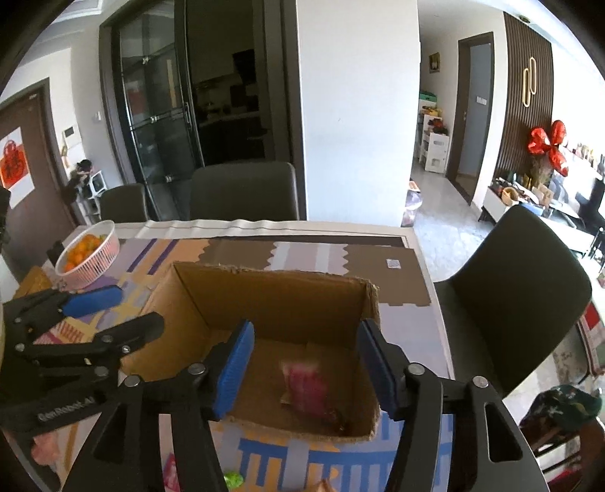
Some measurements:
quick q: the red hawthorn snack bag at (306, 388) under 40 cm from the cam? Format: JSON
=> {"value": true}
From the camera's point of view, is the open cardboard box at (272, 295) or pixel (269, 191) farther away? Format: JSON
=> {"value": "pixel (269, 191)"}
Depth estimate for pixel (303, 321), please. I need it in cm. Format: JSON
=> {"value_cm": 27.7}
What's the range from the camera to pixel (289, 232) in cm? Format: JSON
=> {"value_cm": 55.0}
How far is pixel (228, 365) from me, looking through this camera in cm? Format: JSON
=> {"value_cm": 8.2}
